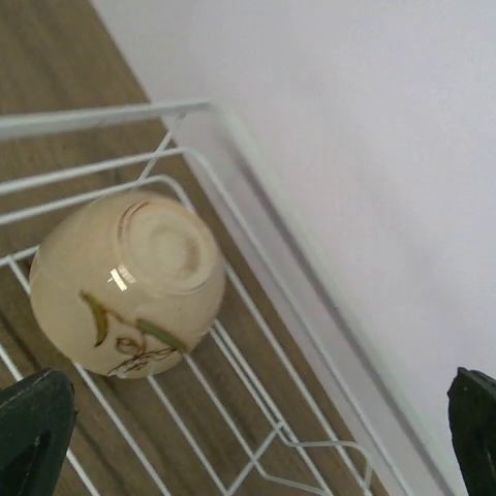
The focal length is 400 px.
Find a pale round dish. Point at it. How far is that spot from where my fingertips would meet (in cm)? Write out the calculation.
Where the fingertips would meet: at (260, 393), depth ≈ 9.5 cm
Pale round dish: at (126, 276), depth ≈ 20.0 cm
Forward = object depth − fingertip depth = 20.0 − 9.5 = 10.5 cm
Right of the fingertips ≈ -6.5 cm
Down from the fingertips ≈ -2.0 cm
Total distance = √(forward² + right² + down²) = √(10.5² + (-6.5)² + (-2.0)²) = 12.5 cm
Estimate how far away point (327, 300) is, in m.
0.347
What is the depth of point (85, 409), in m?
0.231
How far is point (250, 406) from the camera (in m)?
0.309
